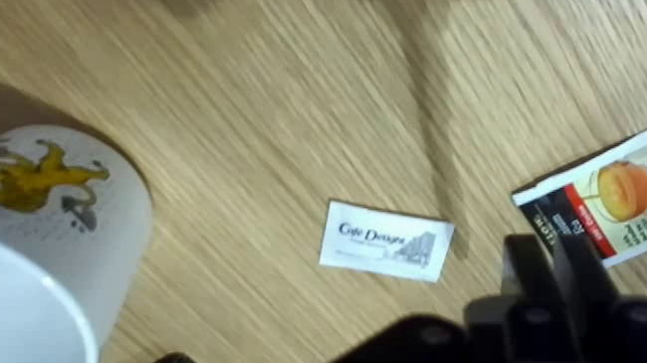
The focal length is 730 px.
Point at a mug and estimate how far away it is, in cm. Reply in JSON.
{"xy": [33, 207], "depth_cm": 26.0}
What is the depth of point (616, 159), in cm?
30.1
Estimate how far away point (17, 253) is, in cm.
24.0
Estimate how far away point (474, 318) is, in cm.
13.9
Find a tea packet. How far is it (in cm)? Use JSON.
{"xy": [631, 193], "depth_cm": 30.9}
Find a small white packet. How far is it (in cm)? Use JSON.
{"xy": [386, 241], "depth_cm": 33.2}
